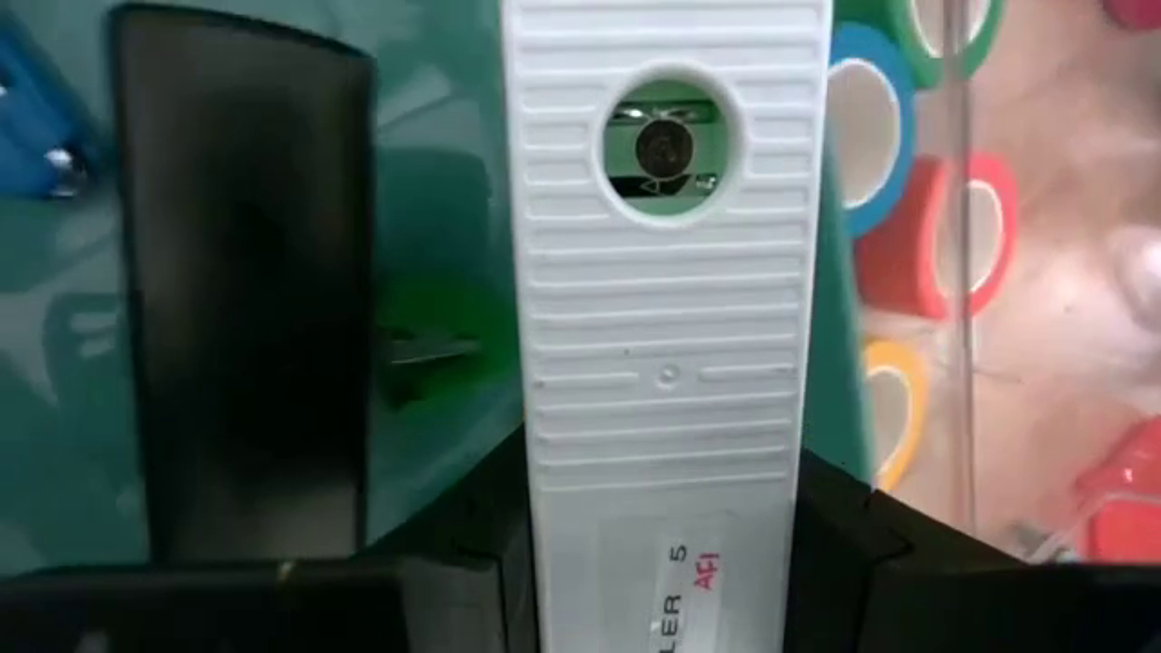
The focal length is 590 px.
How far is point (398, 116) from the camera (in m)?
0.132
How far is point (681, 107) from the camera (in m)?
0.061
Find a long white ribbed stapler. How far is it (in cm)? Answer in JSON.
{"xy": [661, 272], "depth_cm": 6.3}
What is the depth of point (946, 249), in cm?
20.4
